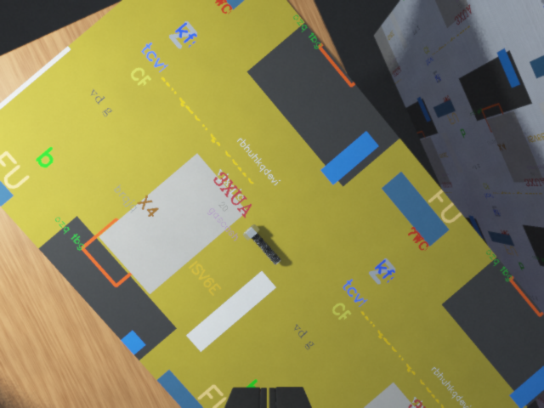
Measured from the camera, the farther of the point at column 87, row 176 and the point at column 420, row 150 is the point at column 420, row 150.
From the lens, the point at column 221, row 69 is about 16.7 inches away.
The camera sees the bolt at column 261, row 243 at a depth of 16.6 inches.
The range from the camera to the point at column 62, row 145 is 16.6 inches.
From where the picture was taken, the point at column 490, row 373 is about 17.7 inches away.
